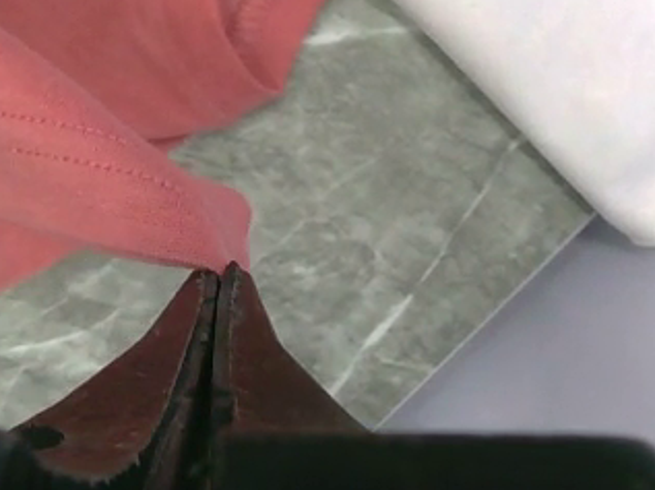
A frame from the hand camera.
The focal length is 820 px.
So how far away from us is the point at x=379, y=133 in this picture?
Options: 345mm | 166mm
345mm
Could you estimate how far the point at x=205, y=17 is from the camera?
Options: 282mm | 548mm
282mm
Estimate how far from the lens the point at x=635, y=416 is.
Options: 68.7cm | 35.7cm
35.7cm
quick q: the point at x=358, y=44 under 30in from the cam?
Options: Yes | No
Yes
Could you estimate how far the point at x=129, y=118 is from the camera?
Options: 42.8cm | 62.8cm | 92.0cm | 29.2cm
29.2cm
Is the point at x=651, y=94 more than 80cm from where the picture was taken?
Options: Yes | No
No
